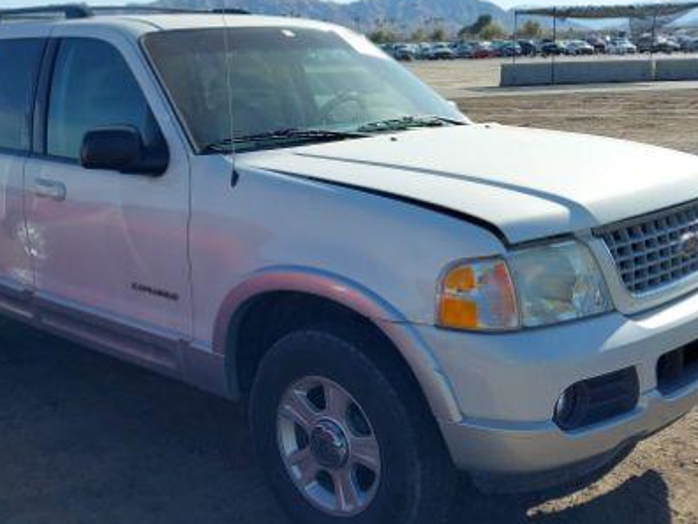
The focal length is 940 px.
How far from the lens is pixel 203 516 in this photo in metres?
3.91

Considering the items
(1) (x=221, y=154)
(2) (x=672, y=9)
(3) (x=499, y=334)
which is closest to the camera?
(3) (x=499, y=334)

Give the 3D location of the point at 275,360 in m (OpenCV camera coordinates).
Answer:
(-0.28, 0.37, 3.55)

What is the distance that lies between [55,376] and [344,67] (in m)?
2.55

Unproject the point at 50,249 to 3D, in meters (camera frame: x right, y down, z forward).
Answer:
(-1.49, -0.06, 4.59)

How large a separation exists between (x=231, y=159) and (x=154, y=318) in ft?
2.75

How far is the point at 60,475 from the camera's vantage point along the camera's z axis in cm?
429

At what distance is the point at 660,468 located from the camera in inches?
170

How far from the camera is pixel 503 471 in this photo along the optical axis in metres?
3.12

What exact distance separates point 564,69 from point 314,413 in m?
33.2

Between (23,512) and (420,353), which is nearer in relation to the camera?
(420,353)

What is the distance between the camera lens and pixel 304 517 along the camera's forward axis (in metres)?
3.66

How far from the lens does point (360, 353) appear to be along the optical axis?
3.28 m

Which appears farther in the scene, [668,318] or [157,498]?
[157,498]

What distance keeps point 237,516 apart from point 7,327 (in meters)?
3.34

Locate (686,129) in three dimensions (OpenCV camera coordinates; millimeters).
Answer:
(6189, -2433, 17610)

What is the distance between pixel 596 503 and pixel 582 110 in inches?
778

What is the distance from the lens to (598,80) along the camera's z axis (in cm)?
3450

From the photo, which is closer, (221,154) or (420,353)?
(420,353)

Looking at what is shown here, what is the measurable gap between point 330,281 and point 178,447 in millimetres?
1741

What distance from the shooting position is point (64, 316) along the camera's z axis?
459 cm

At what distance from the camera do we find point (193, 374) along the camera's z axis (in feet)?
13.1

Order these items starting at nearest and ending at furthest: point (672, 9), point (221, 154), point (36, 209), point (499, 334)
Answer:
point (499, 334) < point (221, 154) < point (36, 209) < point (672, 9)
